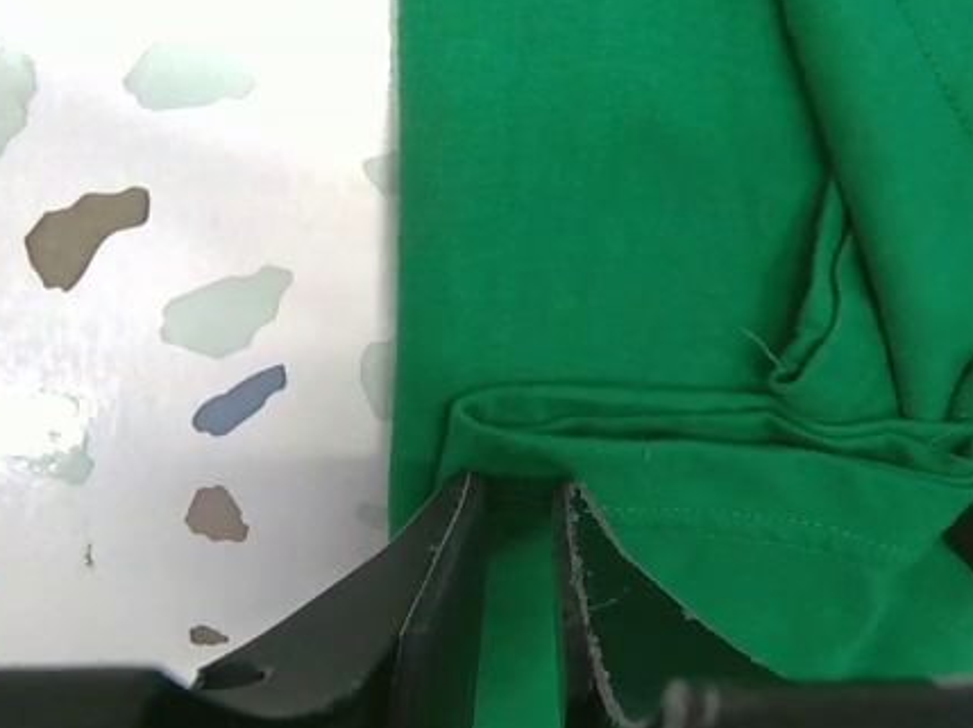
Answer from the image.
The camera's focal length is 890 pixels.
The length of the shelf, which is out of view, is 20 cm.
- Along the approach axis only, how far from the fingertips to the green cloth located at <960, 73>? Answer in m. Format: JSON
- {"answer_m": 0.061}
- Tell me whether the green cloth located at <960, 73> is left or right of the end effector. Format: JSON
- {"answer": "right"}
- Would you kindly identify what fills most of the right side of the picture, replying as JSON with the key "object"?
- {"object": "green cloth"}
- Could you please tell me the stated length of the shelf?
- It is 20 cm.
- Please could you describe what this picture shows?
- A dark two-fingered gripper is positioned at a folded piece of green fabric lying on a white surface with scattered brown, blue and pale green patches.
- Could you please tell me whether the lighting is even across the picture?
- No, the left side has bright, washed-out glare while other areas are darker.
